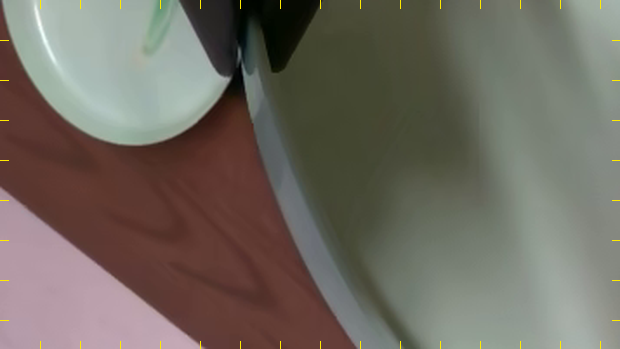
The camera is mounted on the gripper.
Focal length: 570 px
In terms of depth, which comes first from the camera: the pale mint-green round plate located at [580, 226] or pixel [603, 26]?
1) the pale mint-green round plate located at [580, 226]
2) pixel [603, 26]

1

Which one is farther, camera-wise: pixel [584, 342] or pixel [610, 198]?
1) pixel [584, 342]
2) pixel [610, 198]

2

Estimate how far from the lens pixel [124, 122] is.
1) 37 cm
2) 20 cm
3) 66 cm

1

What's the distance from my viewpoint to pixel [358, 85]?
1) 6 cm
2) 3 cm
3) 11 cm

3

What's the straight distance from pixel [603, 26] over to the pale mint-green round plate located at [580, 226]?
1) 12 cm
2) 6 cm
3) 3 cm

2

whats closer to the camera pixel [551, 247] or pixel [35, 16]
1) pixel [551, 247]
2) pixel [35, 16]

1

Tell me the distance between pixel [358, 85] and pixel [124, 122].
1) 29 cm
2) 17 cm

1

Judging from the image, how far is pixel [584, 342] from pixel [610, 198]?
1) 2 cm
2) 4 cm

2

